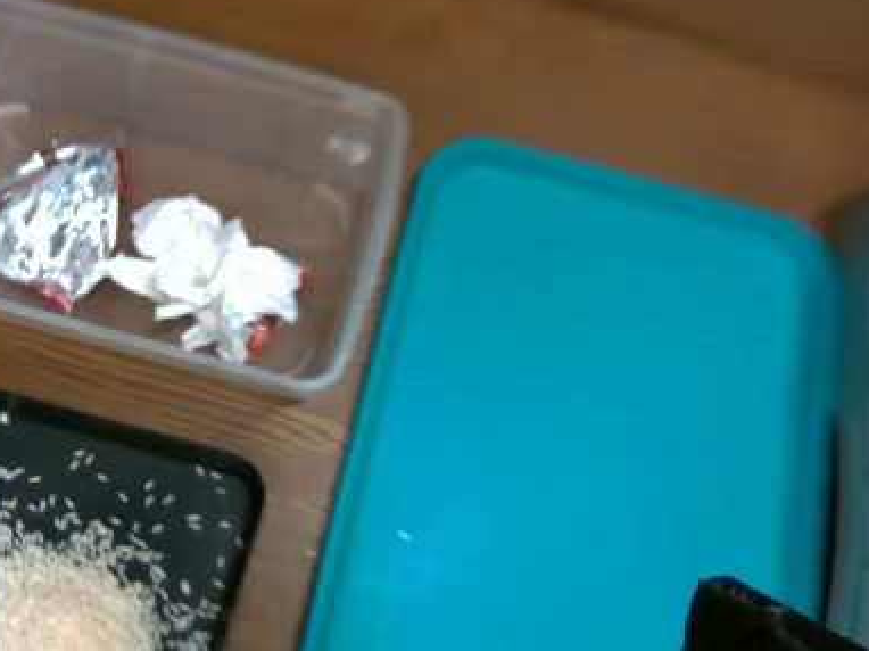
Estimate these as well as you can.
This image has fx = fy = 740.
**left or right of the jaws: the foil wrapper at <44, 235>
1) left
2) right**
1)

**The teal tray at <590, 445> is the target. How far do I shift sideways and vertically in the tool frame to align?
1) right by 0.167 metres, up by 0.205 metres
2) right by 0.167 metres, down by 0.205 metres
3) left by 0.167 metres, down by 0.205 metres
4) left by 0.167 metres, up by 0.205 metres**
2)

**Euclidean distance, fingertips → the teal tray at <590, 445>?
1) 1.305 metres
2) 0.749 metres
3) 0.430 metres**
3)

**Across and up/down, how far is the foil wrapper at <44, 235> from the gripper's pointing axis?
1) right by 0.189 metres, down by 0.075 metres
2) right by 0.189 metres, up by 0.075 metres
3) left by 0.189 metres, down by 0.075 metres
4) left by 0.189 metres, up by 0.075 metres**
3)

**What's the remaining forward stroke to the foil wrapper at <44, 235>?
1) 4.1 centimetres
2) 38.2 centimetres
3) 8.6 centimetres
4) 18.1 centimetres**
2)

